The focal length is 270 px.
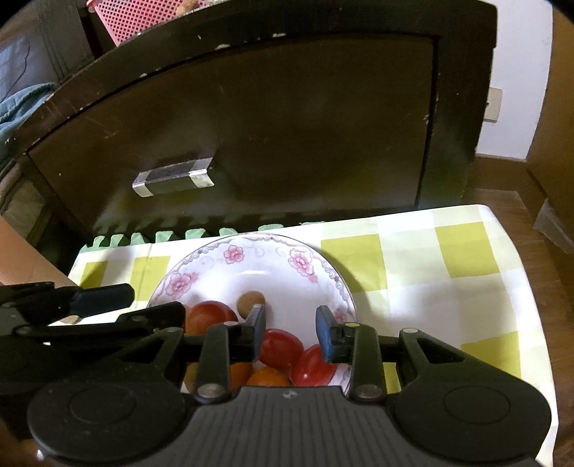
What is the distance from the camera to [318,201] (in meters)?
0.249

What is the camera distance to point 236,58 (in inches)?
5.70

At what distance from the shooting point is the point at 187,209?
0.276 meters

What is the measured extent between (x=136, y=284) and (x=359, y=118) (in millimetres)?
282

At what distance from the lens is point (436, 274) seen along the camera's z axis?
0.205 metres

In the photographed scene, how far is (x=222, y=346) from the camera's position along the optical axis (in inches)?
3.11

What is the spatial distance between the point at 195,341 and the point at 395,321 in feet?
0.530

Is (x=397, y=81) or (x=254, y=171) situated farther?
(x=254, y=171)

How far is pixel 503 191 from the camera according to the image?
1.984ft

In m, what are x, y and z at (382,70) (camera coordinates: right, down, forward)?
(0.062, -0.119, 0.141)

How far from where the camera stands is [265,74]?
0.507 feet

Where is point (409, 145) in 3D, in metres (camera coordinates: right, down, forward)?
(0.095, -0.083, 0.187)

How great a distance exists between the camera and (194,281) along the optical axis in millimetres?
237

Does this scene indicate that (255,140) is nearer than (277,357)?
No

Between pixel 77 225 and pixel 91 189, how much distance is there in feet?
0.361

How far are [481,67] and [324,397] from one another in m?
0.213

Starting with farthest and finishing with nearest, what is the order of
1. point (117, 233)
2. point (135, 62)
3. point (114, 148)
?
point (117, 233)
point (114, 148)
point (135, 62)

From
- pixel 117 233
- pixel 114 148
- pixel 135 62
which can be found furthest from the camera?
pixel 117 233

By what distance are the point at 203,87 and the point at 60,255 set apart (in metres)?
0.372

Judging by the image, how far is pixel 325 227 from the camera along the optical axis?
25.7cm

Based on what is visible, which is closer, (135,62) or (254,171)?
(135,62)

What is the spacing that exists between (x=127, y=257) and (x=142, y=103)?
0.199 metres

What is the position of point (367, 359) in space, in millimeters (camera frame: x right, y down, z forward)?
(23, 33, 73)
